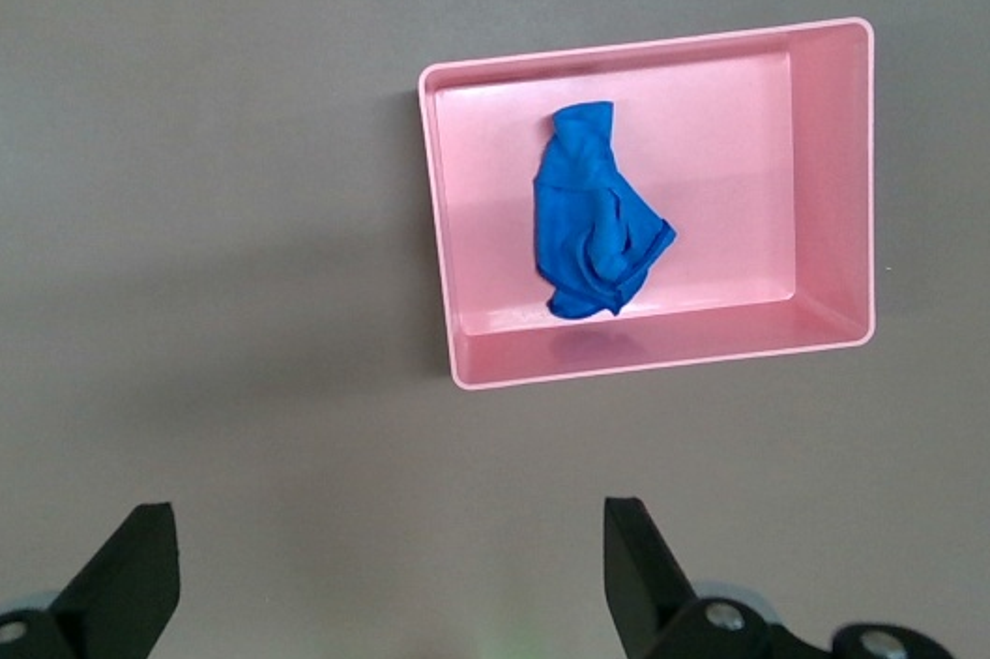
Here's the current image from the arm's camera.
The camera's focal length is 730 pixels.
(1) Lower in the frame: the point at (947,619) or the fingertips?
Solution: the point at (947,619)
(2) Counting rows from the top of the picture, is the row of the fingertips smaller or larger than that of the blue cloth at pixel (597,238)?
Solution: larger
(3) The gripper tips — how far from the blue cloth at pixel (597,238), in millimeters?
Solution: 449
